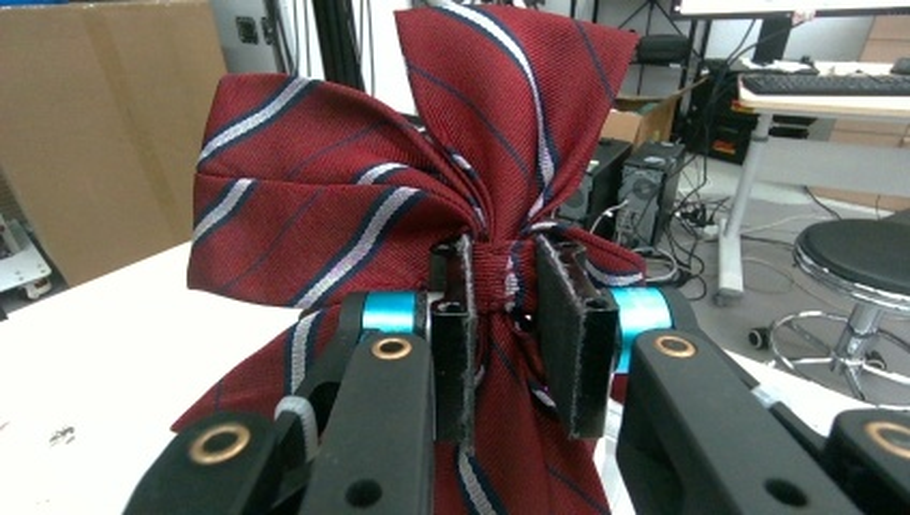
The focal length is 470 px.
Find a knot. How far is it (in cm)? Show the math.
Position in the image: (503, 258)
Edges: (503, 241), (503, 310)
Span in the image = 310 − 241 = 69 px
Physical span ≈ 1.6 cm
Depth = focal length × physical span ÷ span in the image = 470 × 1.6 ÷ 69 = 10.9 cm
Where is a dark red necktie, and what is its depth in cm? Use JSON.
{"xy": [335, 189], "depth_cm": 11.2}
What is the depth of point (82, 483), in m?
0.30
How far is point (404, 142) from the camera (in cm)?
11.9
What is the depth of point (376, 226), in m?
0.11
